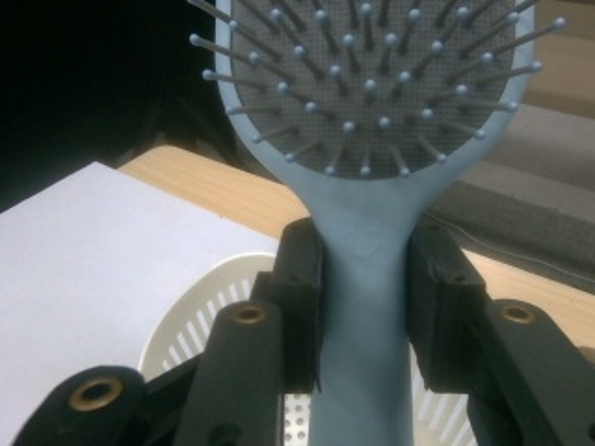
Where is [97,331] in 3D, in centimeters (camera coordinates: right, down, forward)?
(-15.5, 8.5, 32.6)

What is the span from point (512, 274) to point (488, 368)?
0.348 metres

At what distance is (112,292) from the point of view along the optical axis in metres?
0.355

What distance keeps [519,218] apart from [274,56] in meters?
1.496

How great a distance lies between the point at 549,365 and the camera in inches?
2.18

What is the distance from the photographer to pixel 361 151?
0.085 meters

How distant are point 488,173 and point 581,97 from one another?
1.374 feet

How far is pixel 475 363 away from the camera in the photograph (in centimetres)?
7.3

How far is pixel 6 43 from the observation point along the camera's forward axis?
34.38 inches

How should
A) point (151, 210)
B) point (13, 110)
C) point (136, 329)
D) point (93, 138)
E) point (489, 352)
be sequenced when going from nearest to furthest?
point (489, 352)
point (136, 329)
point (151, 210)
point (13, 110)
point (93, 138)

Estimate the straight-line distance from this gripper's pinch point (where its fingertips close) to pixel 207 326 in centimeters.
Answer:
15.2

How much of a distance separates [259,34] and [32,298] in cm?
36.0

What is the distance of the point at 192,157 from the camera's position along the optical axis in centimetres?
54.9

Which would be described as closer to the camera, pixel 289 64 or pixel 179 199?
pixel 289 64

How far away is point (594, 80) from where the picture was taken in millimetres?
1177

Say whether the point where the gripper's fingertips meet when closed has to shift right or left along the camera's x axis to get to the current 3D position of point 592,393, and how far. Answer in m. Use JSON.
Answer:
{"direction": "right", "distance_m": 0.022}

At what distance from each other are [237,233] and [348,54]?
0.335 meters

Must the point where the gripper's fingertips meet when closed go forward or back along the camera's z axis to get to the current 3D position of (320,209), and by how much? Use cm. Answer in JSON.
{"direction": "back", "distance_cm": 2.2}

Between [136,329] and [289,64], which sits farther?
[136,329]

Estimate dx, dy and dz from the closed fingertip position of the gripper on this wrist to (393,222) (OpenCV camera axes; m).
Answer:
(0.004, -0.007, -0.024)

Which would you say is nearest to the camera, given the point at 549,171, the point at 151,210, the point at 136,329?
the point at 136,329

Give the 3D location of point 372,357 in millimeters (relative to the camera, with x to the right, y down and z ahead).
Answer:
(17, 30, 89)

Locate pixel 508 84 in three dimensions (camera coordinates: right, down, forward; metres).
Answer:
(0.042, -0.028, 0.078)

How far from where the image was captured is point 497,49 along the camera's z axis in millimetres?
76

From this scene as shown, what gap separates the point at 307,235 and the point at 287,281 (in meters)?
0.021

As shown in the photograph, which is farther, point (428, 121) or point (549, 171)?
point (549, 171)

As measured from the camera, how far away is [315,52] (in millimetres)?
82
